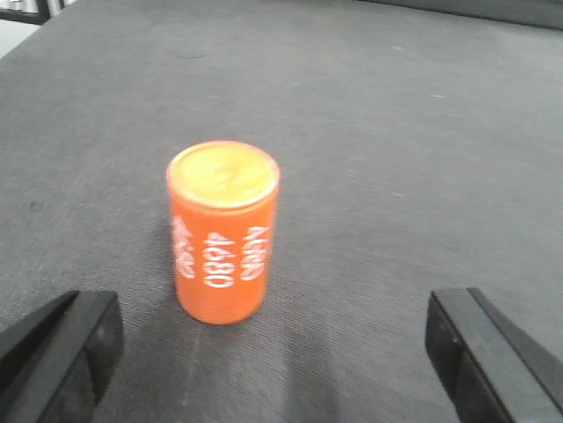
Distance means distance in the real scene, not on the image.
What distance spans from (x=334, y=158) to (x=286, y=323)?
0.15 m

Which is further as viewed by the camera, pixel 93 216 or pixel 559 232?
pixel 559 232

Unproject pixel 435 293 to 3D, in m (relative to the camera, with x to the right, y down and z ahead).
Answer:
(0.039, 0.024, 0.103)

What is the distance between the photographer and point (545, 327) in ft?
0.77

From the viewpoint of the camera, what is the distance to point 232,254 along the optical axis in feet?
0.55

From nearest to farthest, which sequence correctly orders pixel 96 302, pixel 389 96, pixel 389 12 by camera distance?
pixel 96 302
pixel 389 96
pixel 389 12

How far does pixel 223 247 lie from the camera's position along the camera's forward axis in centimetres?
16.4

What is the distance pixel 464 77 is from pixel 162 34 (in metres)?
0.33

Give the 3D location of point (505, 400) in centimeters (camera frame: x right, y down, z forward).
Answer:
(3.9, 3.4, 7.2)

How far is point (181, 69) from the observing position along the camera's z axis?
1.329ft

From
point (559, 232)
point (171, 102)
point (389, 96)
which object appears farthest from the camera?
point (389, 96)

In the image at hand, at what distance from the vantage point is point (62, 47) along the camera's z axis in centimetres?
41.0

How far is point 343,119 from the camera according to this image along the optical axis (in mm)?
374

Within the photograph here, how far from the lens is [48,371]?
8.1 cm

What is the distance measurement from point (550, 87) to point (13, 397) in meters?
0.57

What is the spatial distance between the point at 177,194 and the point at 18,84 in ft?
0.90

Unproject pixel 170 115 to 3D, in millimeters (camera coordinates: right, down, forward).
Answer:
(-79, -63, 344)

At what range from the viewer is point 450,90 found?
1.465 feet

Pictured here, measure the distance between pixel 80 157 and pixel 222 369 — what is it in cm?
17.6

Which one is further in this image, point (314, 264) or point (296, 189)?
point (296, 189)

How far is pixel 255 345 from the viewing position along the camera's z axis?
20.3 centimetres

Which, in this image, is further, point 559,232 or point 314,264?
point 559,232
